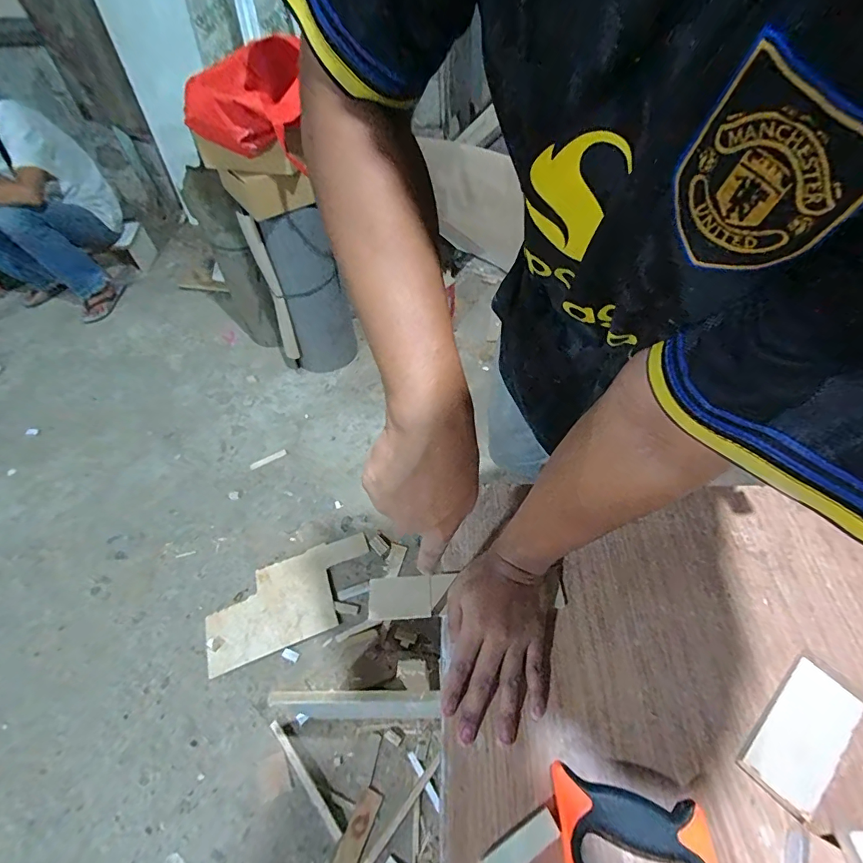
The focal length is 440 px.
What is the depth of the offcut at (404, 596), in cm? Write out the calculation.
Edge pixels: (368, 599), (431, 599)
True span ≈ 6.8 cm
Apparent span = 431 - 368 = 63 px
Depth = focal length × true span / apparent span = 440 × 6.8 / 63 = 47.5 cm
